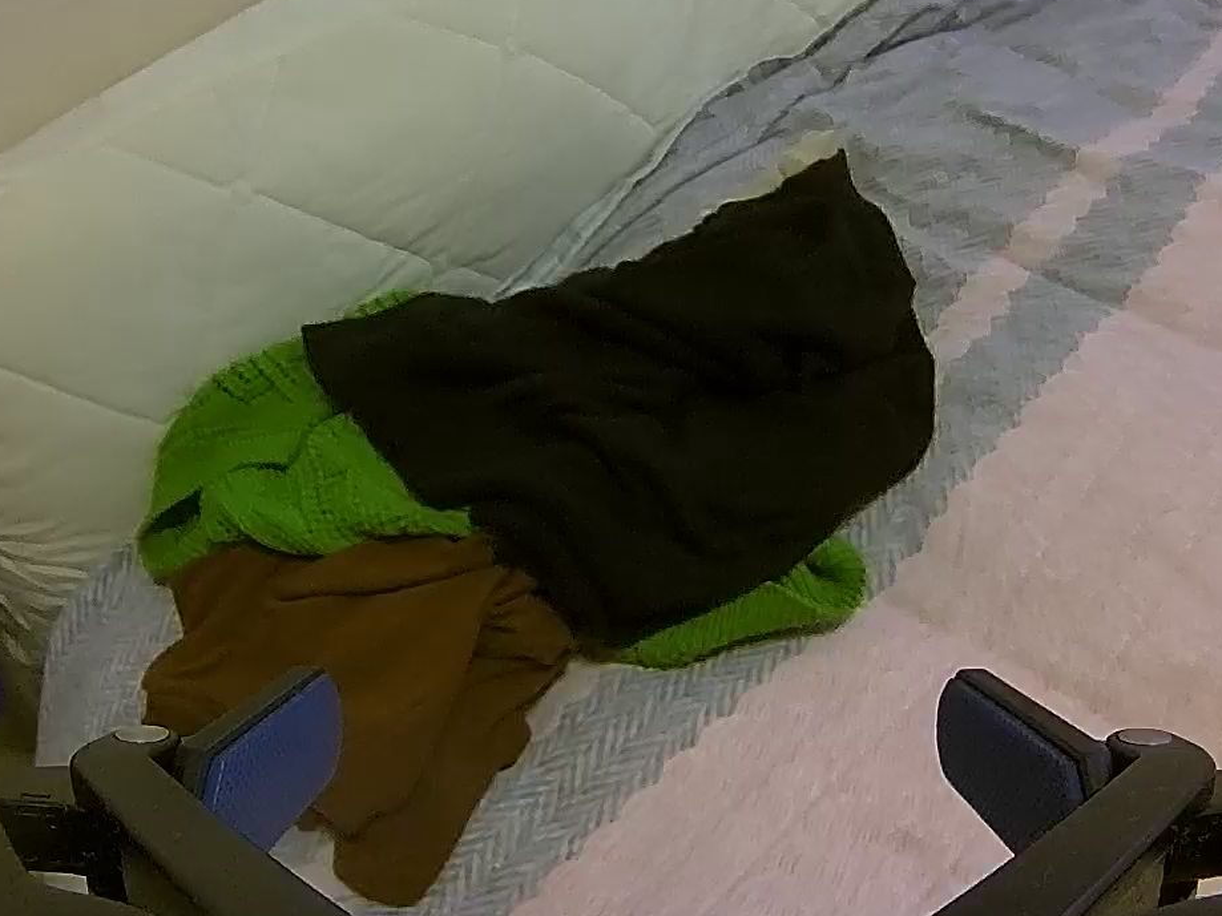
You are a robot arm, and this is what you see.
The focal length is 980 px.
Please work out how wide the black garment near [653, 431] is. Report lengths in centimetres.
31.7 centimetres.
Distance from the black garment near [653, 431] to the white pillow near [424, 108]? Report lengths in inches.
11.6 inches.
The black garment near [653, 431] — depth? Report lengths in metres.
0.567 metres.
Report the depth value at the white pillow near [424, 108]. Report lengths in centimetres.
66.5 centimetres.
